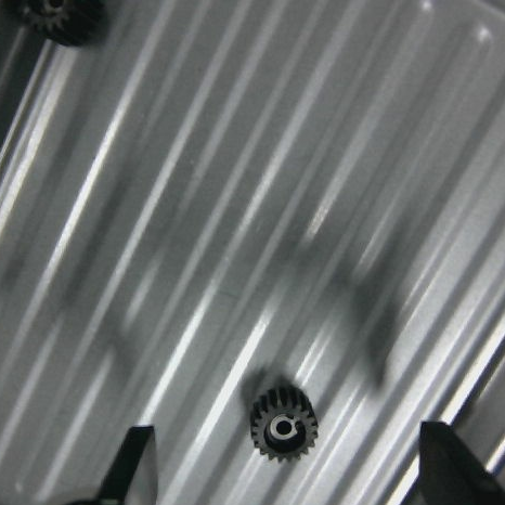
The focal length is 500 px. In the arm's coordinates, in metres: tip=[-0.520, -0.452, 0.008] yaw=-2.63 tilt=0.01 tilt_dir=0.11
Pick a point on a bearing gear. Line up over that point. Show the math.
Bearing gear: pixel (283, 417)
Spot straight below the gripper: (284, 436)
Offset right in the picture ≈ 0.000 m
Offset up in the picture ≈ 0.006 m
Picture right, in the arm's axes = (cos(yaw), sin(yaw)) = (cos(-2.63), sin(-2.63)) = (-0.872, -0.490)
Picture up, in the arm's axes = (-sin(yaw), cos(yaw)) = (0.490, -0.872)
Move = offset right * picture right + offset up * picture up = 0.000 * (-0.872, -0.490) + 0.006 * (0.490, -0.872) = (0.003, -0.005) m
Target = tip + move = (-0.520, -0.452) + (0.003, -0.005) = (-0.517, -0.457) m
Distance to move = sqrt(0.003^2 + (-0.005)^2) = 0.006 m
Lined up already (within 0.02 m)? 0.006 < 0.02, so yes
